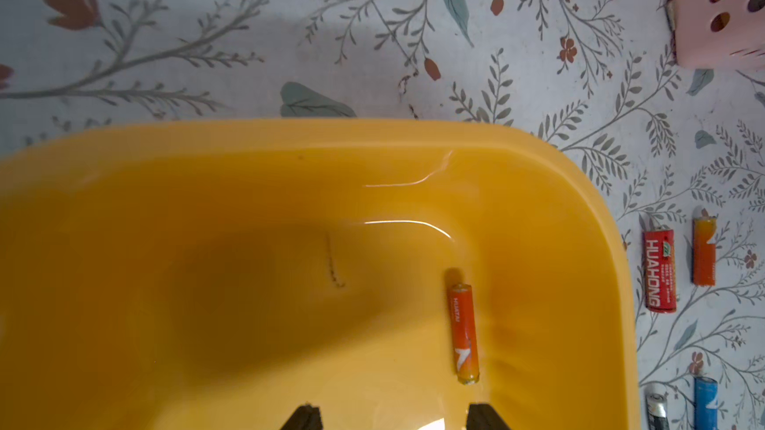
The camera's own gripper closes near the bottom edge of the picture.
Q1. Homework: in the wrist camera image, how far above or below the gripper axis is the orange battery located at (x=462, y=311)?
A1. In the gripper's frame, the orange battery located at (x=462, y=311) sits relative to its pointing line, up or down, at 7 mm up.

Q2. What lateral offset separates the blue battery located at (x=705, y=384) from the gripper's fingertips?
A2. The lateral move that lines the hand up with the blue battery located at (x=705, y=384) is 198 mm to the right.

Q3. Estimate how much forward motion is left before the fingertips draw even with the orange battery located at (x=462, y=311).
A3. The axial distance from the jaws to the orange battery located at (x=462, y=311) is 43 mm.

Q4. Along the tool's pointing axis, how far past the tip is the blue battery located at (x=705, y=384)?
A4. Looking down the gripper's axis, the fingertips are behind the blue battery located at (x=705, y=384) by 73 mm.

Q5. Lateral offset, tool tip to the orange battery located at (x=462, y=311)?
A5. The left/right displacement of the orange battery located at (x=462, y=311) relative to the tool tip is 26 mm to the right.

